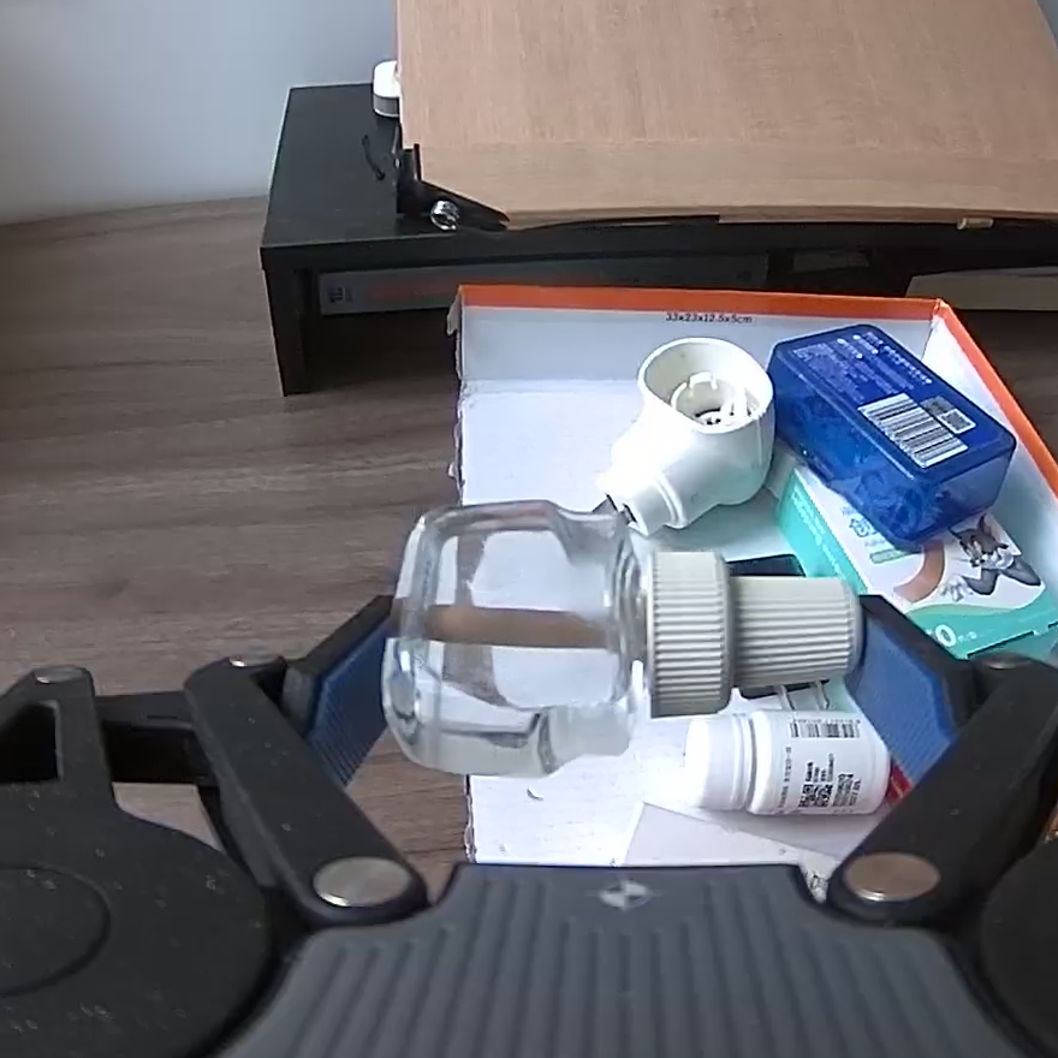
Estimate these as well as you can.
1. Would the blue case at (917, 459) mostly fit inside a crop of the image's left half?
No.
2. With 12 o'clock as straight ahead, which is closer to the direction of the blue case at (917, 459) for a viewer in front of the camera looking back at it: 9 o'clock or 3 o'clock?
9 o'clock.
